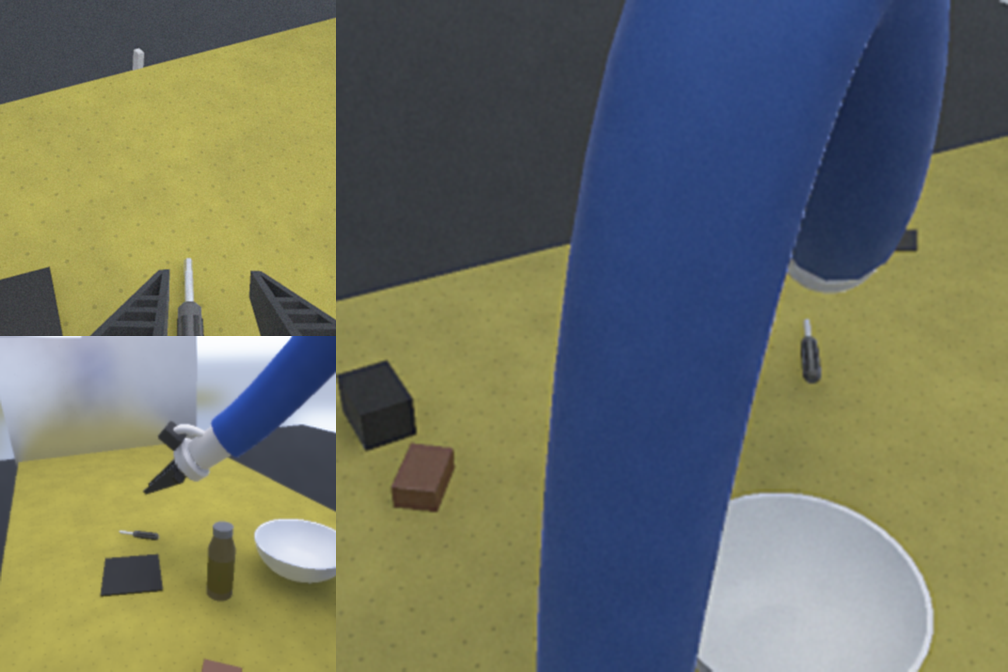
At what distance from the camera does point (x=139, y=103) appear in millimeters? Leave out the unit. 379
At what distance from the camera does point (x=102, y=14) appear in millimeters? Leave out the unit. 2606
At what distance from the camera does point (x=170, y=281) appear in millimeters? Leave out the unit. 241
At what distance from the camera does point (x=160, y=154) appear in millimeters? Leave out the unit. 329
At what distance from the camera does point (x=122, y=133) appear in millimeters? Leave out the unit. 343
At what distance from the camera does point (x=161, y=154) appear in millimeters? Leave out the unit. 329
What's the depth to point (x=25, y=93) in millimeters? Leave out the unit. 1866
